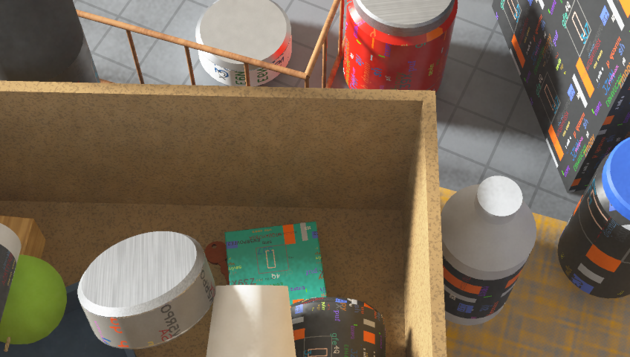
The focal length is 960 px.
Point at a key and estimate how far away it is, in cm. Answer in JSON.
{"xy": [218, 256], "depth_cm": 77.5}
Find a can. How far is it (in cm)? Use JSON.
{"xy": [147, 290], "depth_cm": 59.8}
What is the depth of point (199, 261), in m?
0.61
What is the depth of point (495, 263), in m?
0.66
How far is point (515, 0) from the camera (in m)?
0.84
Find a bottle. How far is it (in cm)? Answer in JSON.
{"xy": [484, 248], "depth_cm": 65.2}
